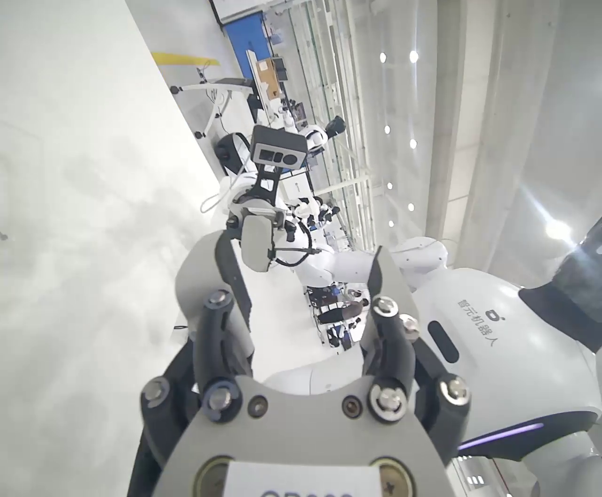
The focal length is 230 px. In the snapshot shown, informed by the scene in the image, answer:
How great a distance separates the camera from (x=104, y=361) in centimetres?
22.8

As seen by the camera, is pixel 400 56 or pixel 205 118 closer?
pixel 205 118

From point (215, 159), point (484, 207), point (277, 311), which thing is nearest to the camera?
point (215, 159)

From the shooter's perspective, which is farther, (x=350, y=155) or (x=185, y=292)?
(x=350, y=155)

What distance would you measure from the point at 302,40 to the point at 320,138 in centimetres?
353.7

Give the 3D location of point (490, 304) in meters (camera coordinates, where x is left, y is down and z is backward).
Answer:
(-0.288, 0.089, -0.340)

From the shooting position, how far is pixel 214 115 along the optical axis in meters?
2.311

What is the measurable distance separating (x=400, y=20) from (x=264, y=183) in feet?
16.717

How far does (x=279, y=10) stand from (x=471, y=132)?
13.183 ft

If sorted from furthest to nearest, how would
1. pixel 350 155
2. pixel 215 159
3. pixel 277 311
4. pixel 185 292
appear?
pixel 350 155
pixel 277 311
pixel 215 159
pixel 185 292

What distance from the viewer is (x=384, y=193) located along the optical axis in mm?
5763

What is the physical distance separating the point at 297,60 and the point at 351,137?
1.958 metres

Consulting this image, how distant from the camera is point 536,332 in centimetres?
30.0

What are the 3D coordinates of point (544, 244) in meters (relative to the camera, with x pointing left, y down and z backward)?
(-3.153, -0.055, -2.762)

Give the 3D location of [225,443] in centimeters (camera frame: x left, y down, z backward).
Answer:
(1.9, 4.6, -5.1)

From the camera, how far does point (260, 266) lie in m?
0.240

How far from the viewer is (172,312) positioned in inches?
13.89

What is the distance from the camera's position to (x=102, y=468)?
0.188 meters

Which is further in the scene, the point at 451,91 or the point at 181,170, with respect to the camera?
the point at 451,91

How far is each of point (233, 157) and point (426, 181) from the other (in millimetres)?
3835

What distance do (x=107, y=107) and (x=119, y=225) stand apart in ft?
0.640

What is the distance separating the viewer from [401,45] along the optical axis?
367.2cm

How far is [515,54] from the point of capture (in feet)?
7.535
